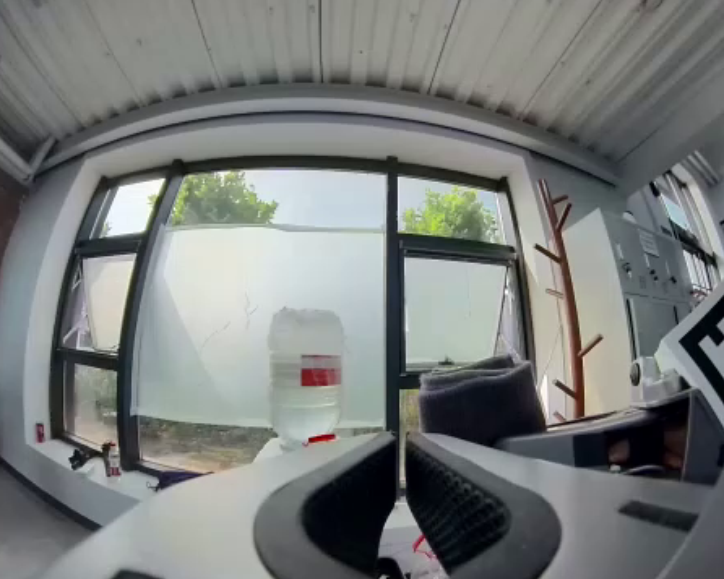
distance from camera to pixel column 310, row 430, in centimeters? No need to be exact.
About 71 cm
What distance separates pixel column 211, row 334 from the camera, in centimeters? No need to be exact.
About 140 cm
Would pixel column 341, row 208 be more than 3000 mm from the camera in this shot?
No
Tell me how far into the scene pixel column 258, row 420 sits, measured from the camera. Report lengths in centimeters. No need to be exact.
About 127 cm
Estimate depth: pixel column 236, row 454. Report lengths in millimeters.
About 1224 mm
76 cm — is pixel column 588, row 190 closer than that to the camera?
No
